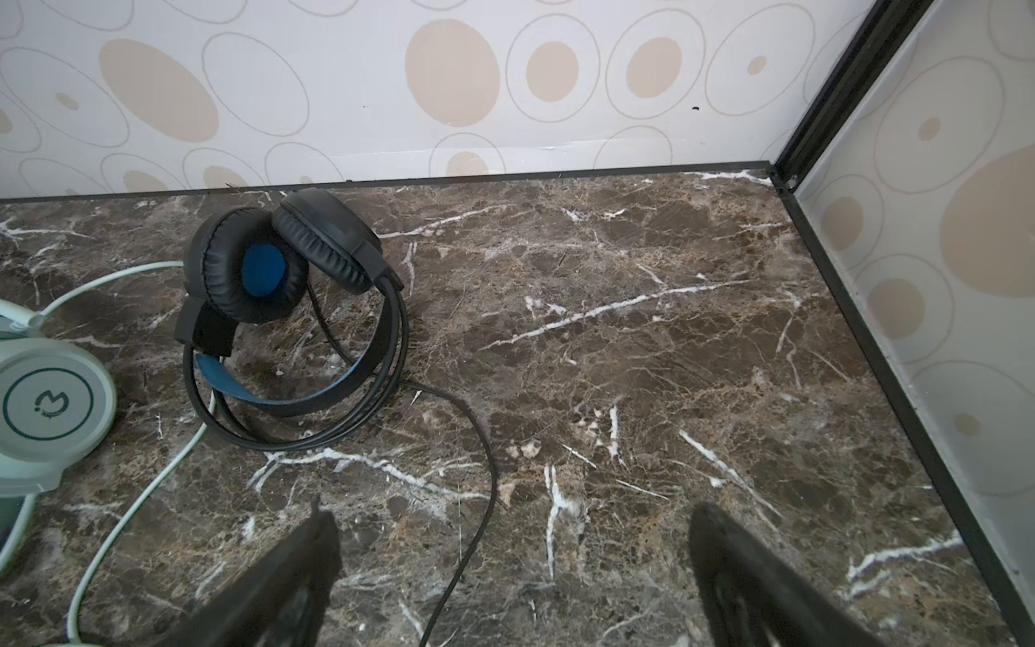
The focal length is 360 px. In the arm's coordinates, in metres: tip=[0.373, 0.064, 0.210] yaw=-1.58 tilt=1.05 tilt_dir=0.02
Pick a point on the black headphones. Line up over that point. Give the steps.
Black headphones: at (253, 250)
Spot straight below the gripper: (530, 555)
Offset right in the picture ≈ -0.239 m
Offset up in the picture ≈ 0.218 m
Picture right, in the arm's axes = (cos(yaw), sin(yaw)) = (cos(-1.58), sin(-1.58)) = (-0.009, -1.000)
Picture up, in the arm's axes = (-sin(yaw), cos(yaw)) = (1.000, -0.009)
Move = offset right × picture right + offset up × picture up = -0.239 × (-0.009, -1.000) + 0.218 × (1.000, -0.009) = (0.220, 0.237) m
Target = tip + move = (0.373, 0.064) + (0.220, 0.237) = (0.593, 0.301) m
Distance to move = √(0.220² + 0.237²) = 0.323 m
Lined up already (within 0.02 m)? 0.323 ≥ 0.02, so no
